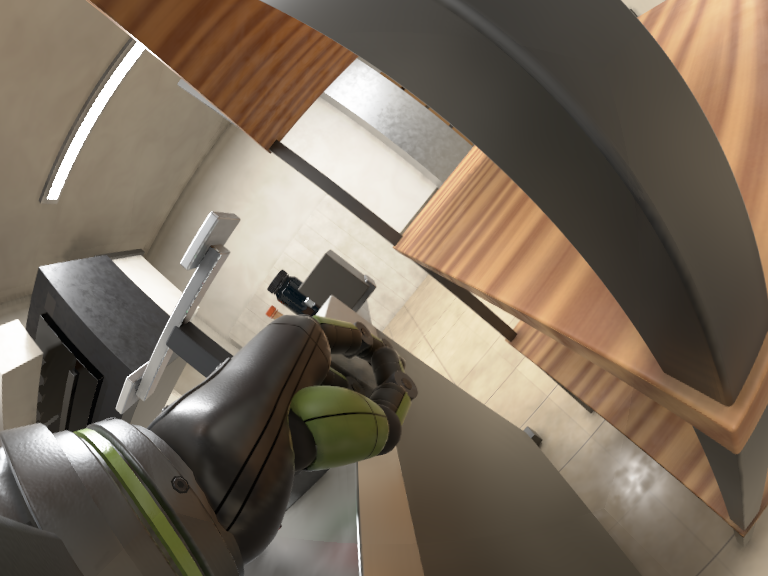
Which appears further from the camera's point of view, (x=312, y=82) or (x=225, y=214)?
(x=312, y=82)

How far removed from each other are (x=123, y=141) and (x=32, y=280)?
4.598ft

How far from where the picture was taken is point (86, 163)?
5.211ft

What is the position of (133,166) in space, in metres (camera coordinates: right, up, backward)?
(-2.244, 1.088, -2.174)

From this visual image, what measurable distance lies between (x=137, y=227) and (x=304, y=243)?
6.460ft

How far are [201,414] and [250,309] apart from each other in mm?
3831

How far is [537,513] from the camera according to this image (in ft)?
1.42

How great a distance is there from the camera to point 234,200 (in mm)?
3408

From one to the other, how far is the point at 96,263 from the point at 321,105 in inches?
113.19

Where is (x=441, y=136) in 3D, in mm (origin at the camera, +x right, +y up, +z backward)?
(612, 1612, -3179)

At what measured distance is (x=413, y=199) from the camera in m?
3.53

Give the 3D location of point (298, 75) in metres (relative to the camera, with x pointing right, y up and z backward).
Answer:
(-0.164, 0.407, -0.518)

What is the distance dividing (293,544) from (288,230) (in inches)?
142.46

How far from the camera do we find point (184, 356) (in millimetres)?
243

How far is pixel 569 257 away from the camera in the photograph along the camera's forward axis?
6.20 inches

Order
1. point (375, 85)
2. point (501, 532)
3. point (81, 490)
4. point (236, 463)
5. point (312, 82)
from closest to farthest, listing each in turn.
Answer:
point (81, 490)
point (236, 463)
point (501, 532)
point (312, 82)
point (375, 85)

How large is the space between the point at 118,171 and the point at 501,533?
10.633 ft

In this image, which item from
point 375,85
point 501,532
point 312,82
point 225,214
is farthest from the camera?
point 375,85

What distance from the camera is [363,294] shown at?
1.592 ft

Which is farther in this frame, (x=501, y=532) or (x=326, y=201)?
(x=326, y=201)

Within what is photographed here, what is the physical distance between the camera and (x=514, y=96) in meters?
0.04

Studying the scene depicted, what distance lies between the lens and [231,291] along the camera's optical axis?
3.59m

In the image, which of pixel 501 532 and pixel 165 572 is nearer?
pixel 165 572
